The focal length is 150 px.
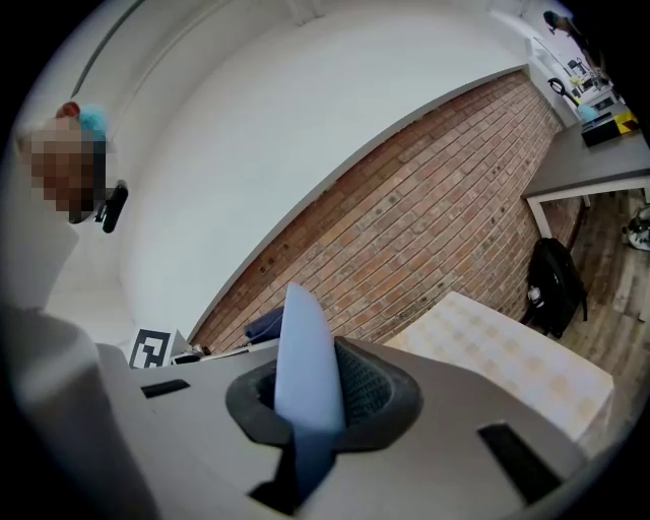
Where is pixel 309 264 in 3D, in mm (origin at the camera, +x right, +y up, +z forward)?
(-91, -20, 797)

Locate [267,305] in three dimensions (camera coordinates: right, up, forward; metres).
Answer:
(-0.358, -0.270, 0.879)

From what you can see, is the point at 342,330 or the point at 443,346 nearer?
the point at 443,346

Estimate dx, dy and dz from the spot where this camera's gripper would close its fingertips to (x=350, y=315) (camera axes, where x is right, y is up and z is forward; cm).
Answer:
(13.6, -23.8, 67.9)

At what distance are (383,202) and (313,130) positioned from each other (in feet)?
1.559

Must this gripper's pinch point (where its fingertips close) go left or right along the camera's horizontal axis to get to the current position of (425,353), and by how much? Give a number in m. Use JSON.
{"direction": "right", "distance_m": 0.337}

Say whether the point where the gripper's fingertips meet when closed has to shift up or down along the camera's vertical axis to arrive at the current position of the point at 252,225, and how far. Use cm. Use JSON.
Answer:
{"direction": "up", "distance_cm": 22.1}

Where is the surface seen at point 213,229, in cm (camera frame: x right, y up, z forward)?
(-63.5, 17.9, 74.4)

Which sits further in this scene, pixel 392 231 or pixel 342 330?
pixel 342 330

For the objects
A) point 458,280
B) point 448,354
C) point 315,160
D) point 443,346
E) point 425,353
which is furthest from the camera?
point 458,280

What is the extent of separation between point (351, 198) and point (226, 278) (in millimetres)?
788

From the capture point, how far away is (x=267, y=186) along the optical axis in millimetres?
654

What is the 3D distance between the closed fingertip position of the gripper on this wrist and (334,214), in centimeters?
69.8

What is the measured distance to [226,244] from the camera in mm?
735

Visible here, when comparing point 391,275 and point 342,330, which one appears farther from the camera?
point 342,330

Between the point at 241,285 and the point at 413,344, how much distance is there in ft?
3.209

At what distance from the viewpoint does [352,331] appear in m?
0.795

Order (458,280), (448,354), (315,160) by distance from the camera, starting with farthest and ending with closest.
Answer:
1. (458,280)
2. (315,160)
3. (448,354)

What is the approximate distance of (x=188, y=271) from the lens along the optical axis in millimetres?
833

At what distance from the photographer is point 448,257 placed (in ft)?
2.154

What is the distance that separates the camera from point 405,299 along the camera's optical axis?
0.722 metres

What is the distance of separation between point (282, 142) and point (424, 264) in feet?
2.975

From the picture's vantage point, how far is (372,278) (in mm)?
743

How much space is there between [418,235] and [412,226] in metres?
0.050

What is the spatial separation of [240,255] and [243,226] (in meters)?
0.145

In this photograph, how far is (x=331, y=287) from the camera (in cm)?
78.9

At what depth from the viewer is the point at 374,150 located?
2.186 ft
